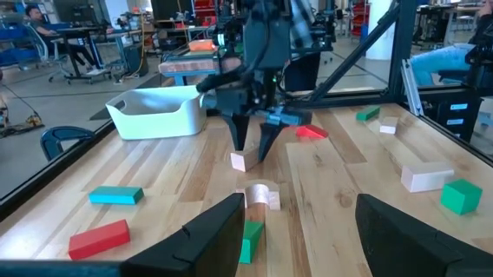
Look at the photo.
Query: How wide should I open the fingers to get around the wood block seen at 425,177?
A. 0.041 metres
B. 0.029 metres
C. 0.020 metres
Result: A.
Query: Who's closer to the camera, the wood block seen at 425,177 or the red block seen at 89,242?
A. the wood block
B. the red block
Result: B.
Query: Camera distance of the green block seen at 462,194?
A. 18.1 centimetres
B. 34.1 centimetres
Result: B.
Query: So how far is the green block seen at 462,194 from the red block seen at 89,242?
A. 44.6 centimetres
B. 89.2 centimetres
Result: A.
